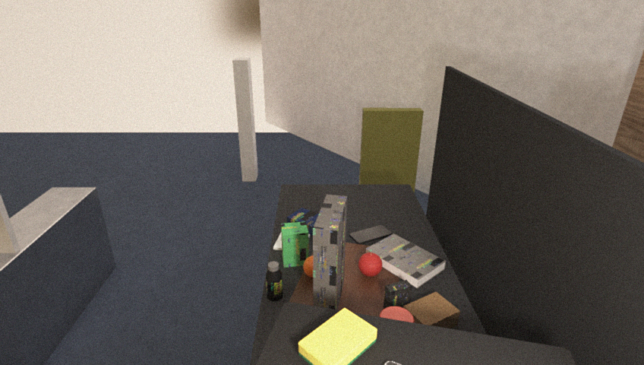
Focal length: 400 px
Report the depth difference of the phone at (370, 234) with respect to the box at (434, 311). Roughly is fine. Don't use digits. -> forty-one centimetres
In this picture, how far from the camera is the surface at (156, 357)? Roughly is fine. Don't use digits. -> two hundred eight centimetres
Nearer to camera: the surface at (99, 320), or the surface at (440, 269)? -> the surface at (440, 269)
